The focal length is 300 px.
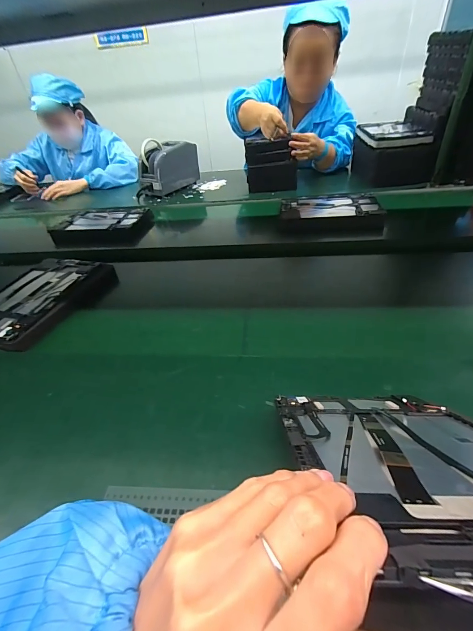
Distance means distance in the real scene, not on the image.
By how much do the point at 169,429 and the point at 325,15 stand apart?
1.165m

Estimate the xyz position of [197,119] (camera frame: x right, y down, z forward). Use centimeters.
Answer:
(-25.7, -128.3, 199.7)

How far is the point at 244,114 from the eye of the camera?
99.6 cm

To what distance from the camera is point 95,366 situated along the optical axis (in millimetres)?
403

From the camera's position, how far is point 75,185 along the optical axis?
1218mm

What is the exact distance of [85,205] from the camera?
1.245m

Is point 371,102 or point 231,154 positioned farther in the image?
point 231,154

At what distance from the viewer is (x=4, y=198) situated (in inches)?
48.11

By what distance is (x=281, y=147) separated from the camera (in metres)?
0.916

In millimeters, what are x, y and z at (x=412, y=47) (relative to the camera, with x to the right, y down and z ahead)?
(935, -1425, 1618)

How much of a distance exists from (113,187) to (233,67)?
1.283m

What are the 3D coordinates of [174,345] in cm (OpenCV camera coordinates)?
(-9.3, 4.4, 45.2)

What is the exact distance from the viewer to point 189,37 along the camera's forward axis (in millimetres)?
1718

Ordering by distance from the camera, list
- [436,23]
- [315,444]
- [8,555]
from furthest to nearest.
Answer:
[436,23]
[315,444]
[8,555]

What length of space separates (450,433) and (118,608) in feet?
0.758

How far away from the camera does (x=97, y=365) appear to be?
15.92 inches

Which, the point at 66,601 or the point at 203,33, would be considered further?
the point at 203,33

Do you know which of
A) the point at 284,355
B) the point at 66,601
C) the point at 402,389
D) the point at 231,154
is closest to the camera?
the point at 66,601

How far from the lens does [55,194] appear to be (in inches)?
46.31

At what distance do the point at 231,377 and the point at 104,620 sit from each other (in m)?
0.301

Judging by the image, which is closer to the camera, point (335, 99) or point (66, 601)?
point (66, 601)

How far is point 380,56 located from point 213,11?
4.846 ft

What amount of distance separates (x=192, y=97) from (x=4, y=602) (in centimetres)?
236.4
